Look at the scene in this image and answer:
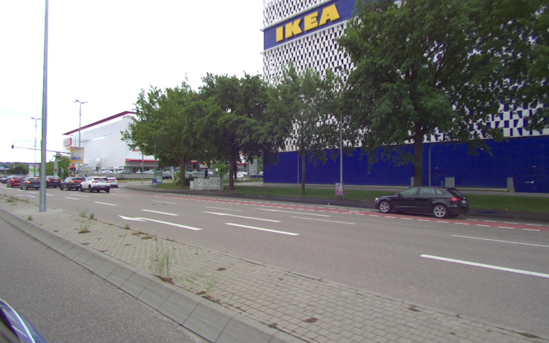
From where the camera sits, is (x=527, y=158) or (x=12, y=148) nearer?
(x=527, y=158)

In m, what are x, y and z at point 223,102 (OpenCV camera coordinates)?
(-5.32, -6.98, 33.27)

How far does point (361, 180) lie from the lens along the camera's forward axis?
3974 centimetres

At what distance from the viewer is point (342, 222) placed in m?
11.8

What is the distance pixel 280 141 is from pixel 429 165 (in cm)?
1392

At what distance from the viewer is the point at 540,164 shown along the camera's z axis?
28.0m

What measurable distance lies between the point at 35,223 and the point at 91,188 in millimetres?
25789

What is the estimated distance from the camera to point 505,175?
29699 millimetres

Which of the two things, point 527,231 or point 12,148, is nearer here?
point 527,231

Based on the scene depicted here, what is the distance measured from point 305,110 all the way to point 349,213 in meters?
17.3

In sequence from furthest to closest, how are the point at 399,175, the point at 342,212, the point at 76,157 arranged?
1. the point at 76,157
2. the point at 399,175
3. the point at 342,212

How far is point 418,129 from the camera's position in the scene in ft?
70.8

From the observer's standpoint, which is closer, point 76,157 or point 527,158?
point 527,158

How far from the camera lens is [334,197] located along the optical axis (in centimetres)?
2642

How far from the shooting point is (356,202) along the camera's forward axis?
2286cm

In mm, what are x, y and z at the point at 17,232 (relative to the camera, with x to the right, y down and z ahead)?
(-6450, 1497, 8064)

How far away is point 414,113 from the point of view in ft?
56.6

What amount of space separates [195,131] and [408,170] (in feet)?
77.3

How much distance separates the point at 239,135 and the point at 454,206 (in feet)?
64.4

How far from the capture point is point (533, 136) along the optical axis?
28.3 meters

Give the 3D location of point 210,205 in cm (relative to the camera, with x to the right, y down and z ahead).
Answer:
(-379, 196, 1905)

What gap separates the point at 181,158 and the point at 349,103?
98.1 feet

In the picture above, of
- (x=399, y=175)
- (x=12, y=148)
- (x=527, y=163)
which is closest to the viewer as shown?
(x=527, y=163)
